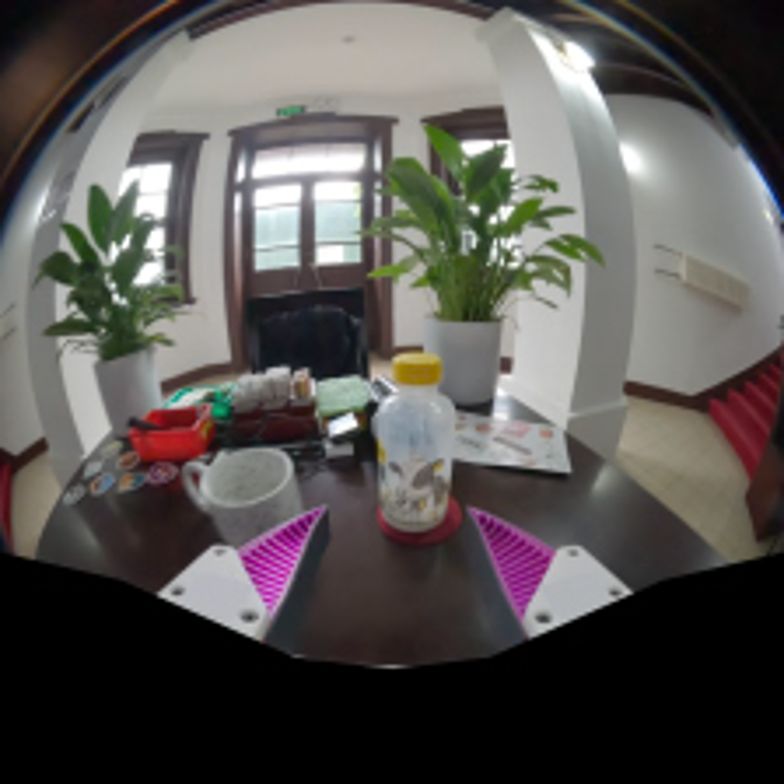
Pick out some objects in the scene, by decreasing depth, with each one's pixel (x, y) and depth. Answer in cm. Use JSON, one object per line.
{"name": "black chair", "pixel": [323, 334], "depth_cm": 91.2}
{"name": "potted green plant", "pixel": [435, 260], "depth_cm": 51.5}
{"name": "green packet", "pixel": [218, 397], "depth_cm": 50.7}
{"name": "green packet", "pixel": [334, 397], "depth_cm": 50.7}
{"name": "white paper sheet", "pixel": [477, 439], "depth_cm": 44.5}
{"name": "red plastic basket", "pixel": [187, 432], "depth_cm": 36.3}
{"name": "round sticker", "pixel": [162, 474], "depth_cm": 34.0}
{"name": "red coaster", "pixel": [453, 516], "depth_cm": 29.6}
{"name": "white mug", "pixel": [253, 491], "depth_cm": 28.7}
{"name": "clear bottle with yellow cap", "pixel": [414, 428], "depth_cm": 24.0}

